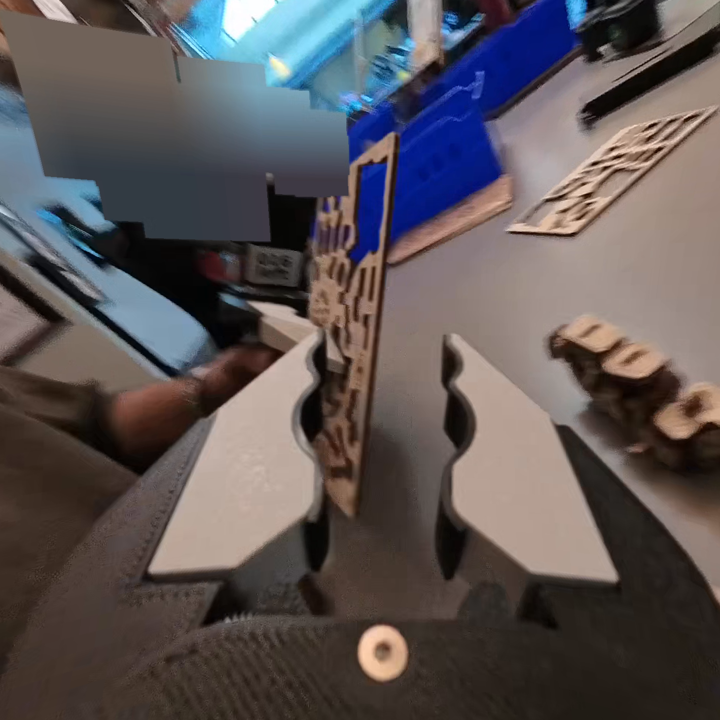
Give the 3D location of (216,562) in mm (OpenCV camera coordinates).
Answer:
(-22, 32, 64)

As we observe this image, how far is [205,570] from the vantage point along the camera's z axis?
0.064 meters

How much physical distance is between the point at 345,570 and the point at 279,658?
197 mm

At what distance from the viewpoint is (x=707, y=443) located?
0.140m

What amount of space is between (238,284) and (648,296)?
279 mm

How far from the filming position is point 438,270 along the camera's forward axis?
44.6 centimetres

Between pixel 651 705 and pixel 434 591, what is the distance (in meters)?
0.159

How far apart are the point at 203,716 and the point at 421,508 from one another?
19.3 centimetres

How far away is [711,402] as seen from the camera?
0.139 meters

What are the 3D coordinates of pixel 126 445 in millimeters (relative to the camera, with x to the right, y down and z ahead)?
(-225, 84, 414)

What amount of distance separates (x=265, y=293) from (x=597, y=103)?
1.540 ft

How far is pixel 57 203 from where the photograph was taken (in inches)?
175.09

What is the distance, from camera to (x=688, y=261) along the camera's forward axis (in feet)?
0.761

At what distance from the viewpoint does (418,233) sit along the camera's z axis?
1.841ft

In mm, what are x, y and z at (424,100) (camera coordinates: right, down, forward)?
(160, -618, 980)

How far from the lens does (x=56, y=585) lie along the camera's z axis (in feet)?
0.207

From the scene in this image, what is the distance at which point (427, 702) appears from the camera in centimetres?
4.4
